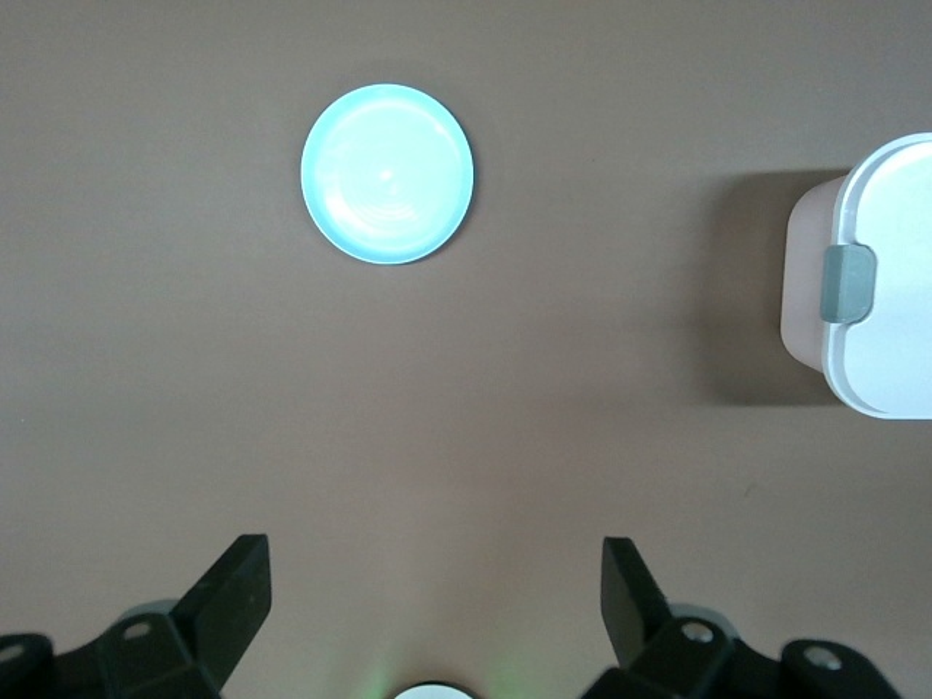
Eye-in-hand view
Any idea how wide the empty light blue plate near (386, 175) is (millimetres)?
Roughly 186 mm
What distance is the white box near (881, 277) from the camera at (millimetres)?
Roughly 464 mm
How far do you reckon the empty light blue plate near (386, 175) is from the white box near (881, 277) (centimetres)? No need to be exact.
Roughly 47 cm
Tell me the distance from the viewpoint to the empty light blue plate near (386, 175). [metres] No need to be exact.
Roughly 0.61 m
